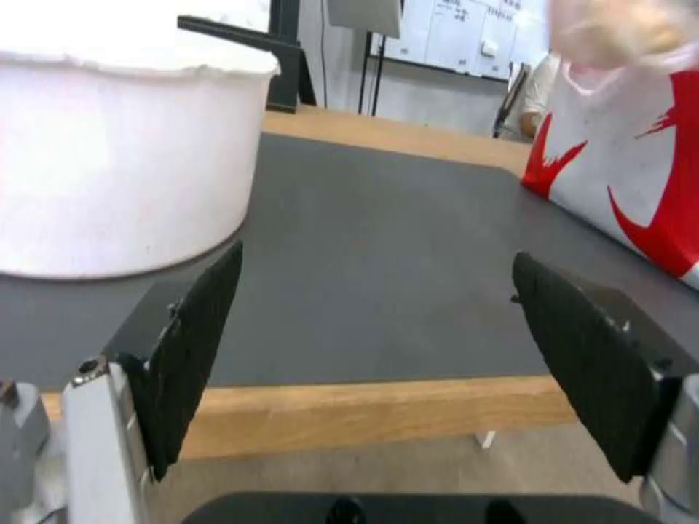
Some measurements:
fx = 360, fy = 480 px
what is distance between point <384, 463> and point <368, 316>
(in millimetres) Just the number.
977
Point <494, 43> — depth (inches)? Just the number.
115.9
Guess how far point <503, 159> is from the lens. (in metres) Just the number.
0.695
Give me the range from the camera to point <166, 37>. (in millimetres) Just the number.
322
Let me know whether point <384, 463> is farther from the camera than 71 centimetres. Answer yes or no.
Yes
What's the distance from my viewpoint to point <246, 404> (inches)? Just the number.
6.1
